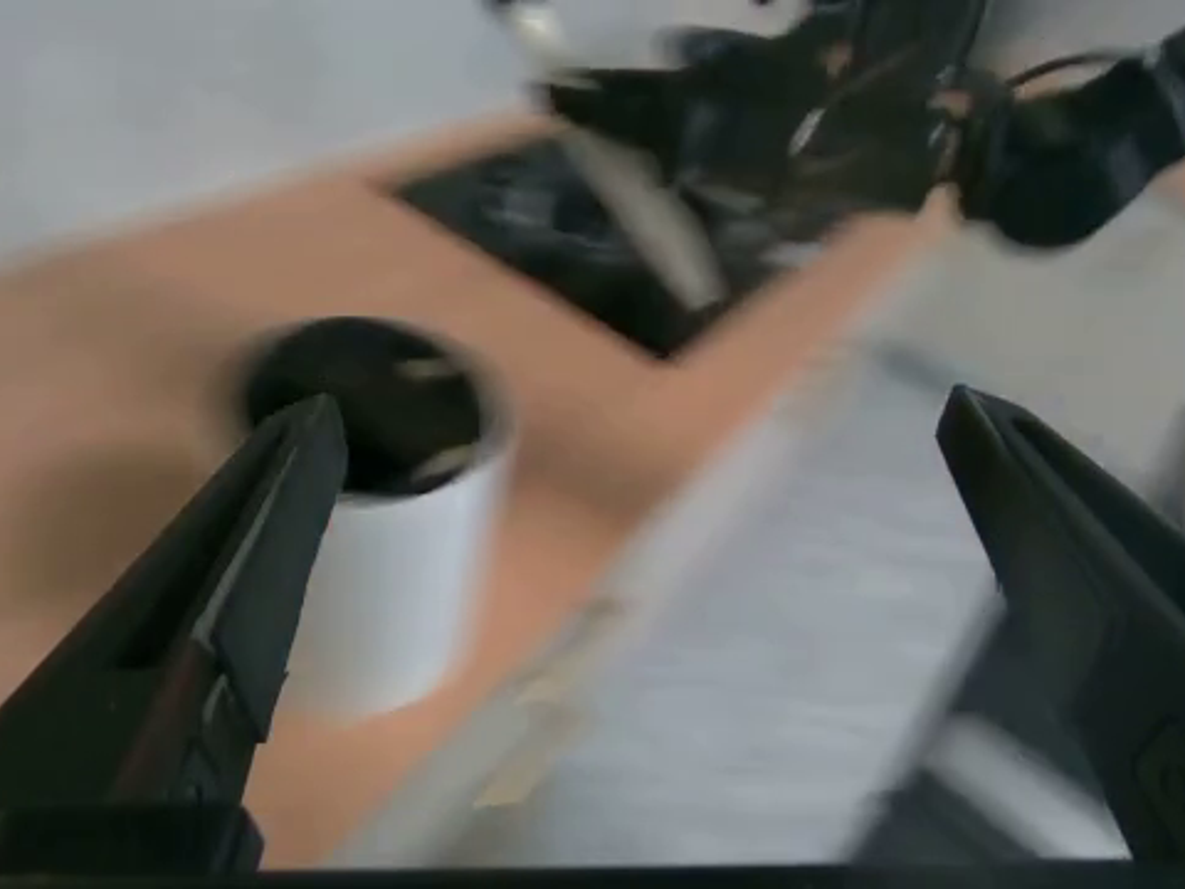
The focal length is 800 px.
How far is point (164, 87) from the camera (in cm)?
72.9
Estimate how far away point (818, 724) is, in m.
1.511
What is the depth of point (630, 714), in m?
1.444
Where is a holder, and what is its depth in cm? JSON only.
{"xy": [381, 534], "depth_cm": 36.2}
